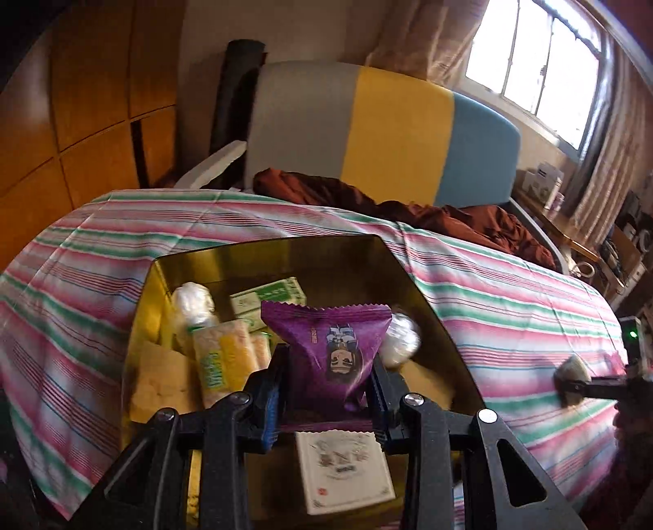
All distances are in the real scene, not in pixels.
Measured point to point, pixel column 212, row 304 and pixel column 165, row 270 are 7.7cm apart.
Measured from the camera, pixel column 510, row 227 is 59.2cm away.
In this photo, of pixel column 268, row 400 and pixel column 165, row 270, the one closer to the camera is pixel column 268, row 400.
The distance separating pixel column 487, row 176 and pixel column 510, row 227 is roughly 35.6cm.
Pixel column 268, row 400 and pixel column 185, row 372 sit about 13.2cm from each other.
